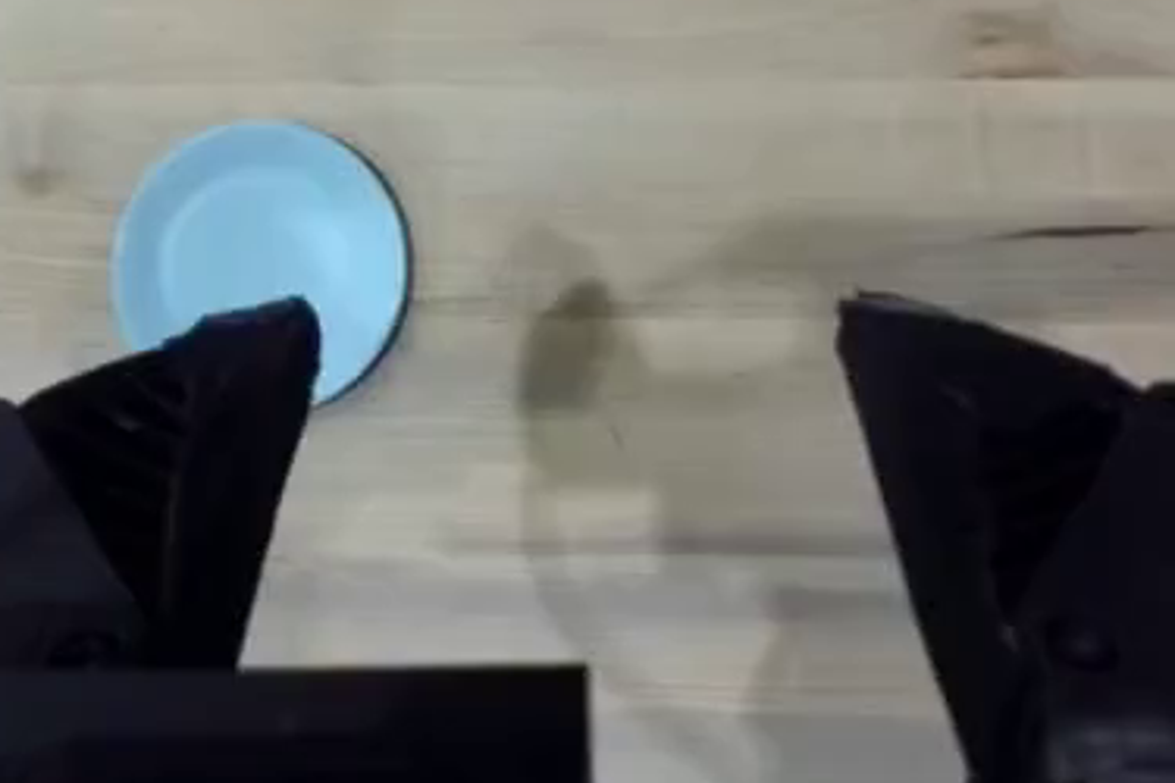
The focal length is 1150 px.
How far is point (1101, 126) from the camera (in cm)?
42.9
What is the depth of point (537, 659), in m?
0.43
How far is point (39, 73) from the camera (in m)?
0.46
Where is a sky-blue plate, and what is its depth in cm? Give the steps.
Location: (261, 248)
Edges: (127, 209), (409, 294)
Size in pixels = sqrt((409 - 127)^2 + (294 - 209)^2) = 295 px
Actual size: about 11.6 cm
Distance from the camera = focal length * actual size / size in pixels = 1150 * 11.6 / 295 = 45.2 cm
